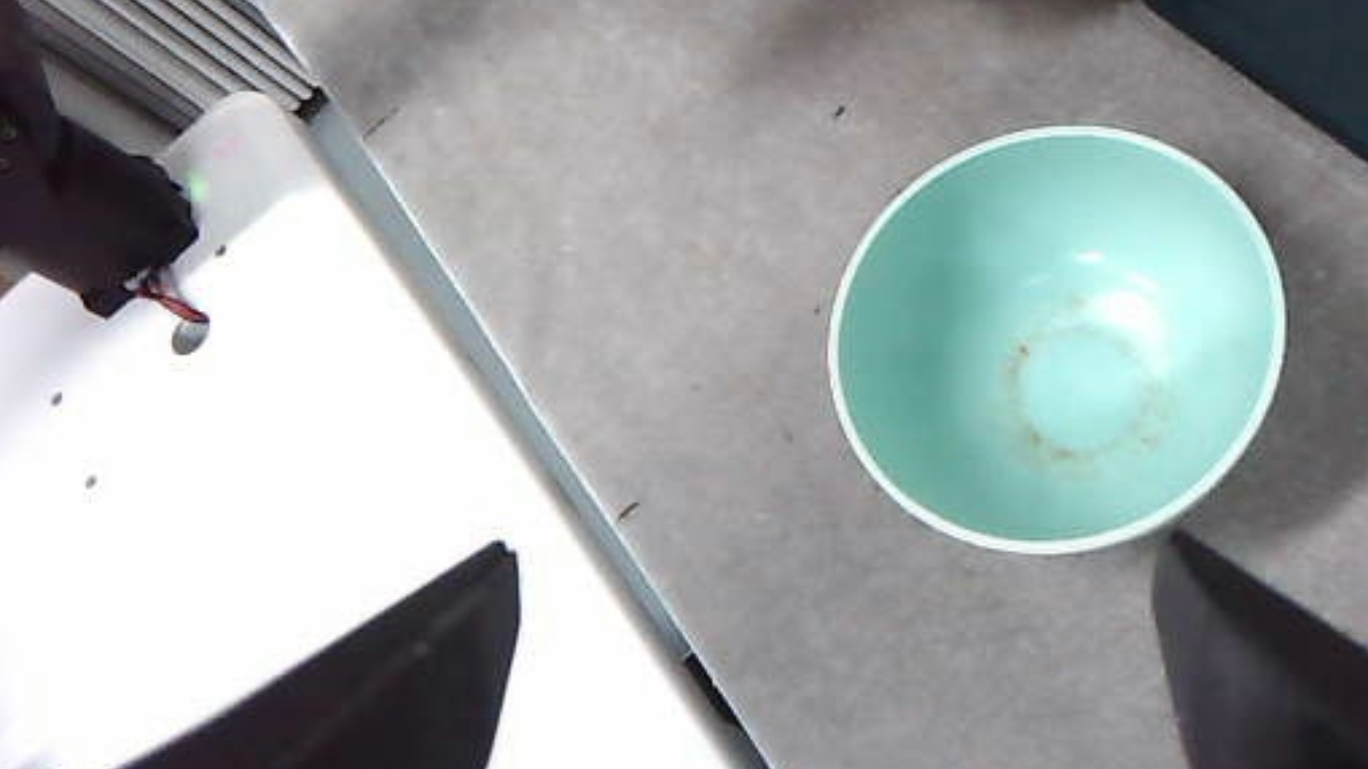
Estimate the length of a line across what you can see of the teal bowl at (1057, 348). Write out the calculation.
True span: about 12.0 cm
Opposite edges: (829, 340), (1283, 340)
Span in pixels = 1283 - 829 = 454 px
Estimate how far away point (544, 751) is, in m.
0.378
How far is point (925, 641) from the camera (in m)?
0.353
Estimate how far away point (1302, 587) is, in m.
0.324
